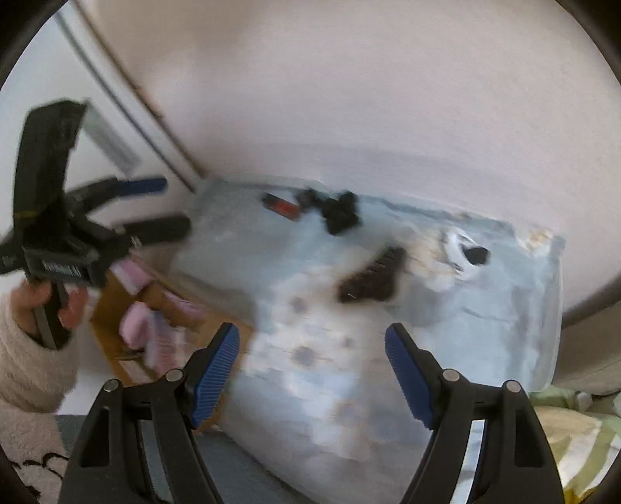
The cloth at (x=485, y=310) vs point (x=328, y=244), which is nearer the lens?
cloth at (x=485, y=310)
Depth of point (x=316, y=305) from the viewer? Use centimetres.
29.2
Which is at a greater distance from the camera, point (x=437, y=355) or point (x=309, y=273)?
point (x=309, y=273)
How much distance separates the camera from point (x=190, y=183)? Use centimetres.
45.7
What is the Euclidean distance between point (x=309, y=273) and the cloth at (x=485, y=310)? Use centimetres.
23.3
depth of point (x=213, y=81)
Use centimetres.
24.2
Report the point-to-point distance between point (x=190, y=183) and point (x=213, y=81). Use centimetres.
26.2
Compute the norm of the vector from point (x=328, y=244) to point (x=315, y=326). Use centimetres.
11.5
